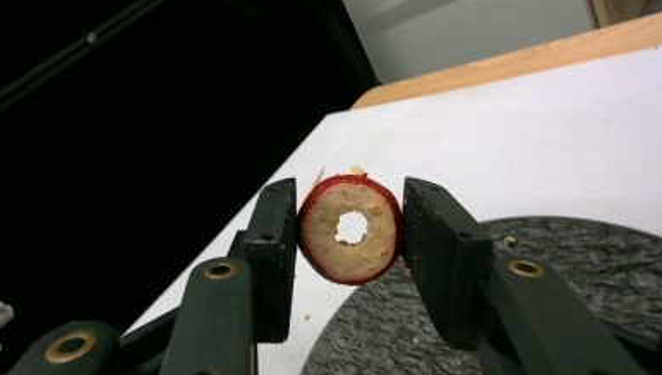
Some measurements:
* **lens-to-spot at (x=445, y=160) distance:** 0.3 m.
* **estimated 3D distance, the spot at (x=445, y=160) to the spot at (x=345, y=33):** 1.2 m.
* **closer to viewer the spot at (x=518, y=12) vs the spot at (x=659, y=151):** The spot at (x=659, y=151).
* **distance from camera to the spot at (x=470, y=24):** 1.4 m.
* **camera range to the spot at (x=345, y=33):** 1.4 m.
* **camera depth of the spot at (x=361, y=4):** 1.6 m.
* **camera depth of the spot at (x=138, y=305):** 1.1 m.
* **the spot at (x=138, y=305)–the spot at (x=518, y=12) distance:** 1.6 m.
